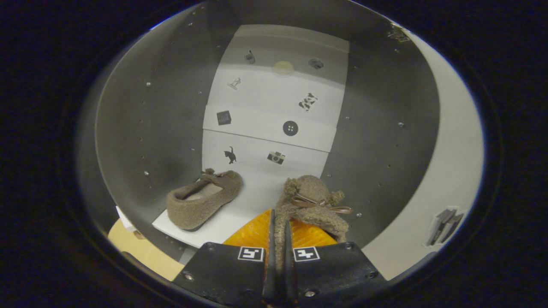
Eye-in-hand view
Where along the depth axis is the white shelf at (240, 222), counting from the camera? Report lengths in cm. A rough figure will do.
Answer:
It's roughly 23 cm from the lens.
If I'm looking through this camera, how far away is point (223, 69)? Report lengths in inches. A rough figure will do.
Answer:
Roughly 11 in from the viewpoint.
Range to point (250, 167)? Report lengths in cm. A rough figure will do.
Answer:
Depth: 36 cm.
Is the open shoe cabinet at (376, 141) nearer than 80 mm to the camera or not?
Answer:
no
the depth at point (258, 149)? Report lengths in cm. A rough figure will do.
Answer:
Around 35 cm.
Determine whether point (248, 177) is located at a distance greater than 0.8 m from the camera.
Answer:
no
